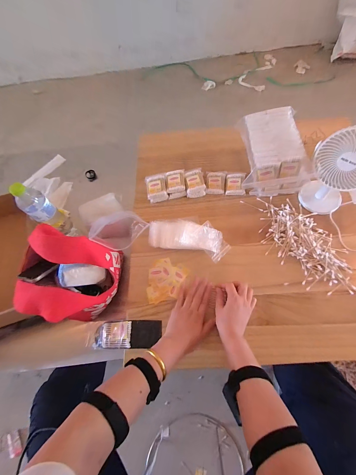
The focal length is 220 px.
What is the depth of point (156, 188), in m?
0.67
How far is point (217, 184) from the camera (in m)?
0.69
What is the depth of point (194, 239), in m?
0.57
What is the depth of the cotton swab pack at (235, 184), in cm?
68.5
